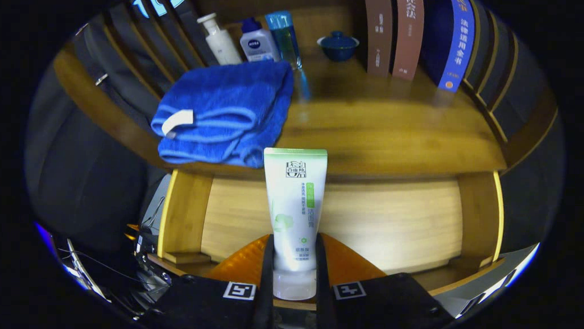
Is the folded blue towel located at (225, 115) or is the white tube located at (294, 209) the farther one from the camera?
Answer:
folded blue towel
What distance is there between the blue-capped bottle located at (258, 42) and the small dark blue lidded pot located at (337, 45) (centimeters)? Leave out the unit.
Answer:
14
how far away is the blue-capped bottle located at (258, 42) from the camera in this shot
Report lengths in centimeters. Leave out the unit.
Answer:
27
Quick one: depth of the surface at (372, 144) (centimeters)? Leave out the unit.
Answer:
21
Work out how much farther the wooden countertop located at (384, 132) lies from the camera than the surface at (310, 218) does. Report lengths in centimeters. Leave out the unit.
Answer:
9
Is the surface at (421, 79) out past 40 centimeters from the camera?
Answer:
No.
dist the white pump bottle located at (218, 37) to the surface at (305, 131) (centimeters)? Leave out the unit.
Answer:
26
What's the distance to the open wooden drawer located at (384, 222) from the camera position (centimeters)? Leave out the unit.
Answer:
27
